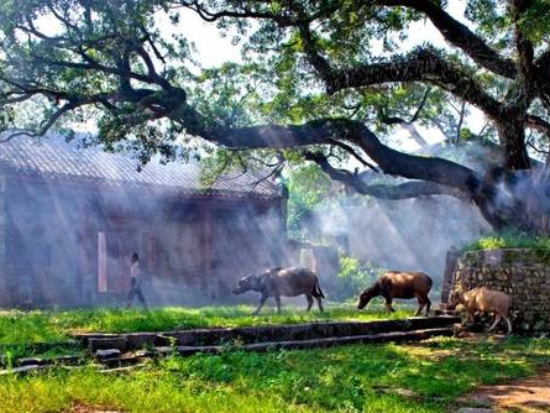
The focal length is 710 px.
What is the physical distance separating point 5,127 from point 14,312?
520cm

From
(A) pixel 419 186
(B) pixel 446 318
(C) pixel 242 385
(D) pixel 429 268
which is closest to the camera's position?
(C) pixel 242 385

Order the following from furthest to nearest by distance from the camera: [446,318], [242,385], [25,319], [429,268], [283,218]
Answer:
1. [429,268]
2. [283,218]
3. [446,318]
4. [25,319]
5. [242,385]

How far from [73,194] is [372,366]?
14.7 metres

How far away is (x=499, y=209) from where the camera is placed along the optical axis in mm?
18745

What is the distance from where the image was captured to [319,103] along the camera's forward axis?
20.3m

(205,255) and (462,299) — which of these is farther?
(205,255)

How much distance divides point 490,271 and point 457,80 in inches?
185

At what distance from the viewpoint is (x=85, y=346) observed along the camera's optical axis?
10.5m

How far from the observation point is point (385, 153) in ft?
61.5

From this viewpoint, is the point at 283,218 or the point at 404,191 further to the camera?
the point at 283,218

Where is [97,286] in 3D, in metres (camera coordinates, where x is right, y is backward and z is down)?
(-5.72, -22.79, 2.56)

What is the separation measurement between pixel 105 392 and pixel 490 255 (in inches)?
485

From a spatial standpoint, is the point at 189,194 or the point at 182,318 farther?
the point at 189,194

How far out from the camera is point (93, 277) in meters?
22.7

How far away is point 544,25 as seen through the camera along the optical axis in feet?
43.3

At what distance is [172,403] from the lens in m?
6.90

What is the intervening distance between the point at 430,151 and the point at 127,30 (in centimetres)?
1788

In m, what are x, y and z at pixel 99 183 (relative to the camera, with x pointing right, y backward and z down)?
(-5.37, -21.68, -0.70)

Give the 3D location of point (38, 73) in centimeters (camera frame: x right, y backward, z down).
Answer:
(-474, -1425, -267)

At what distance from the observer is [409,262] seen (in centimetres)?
3512

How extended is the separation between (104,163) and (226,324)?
38.6ft

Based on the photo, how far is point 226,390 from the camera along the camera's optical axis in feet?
26.2
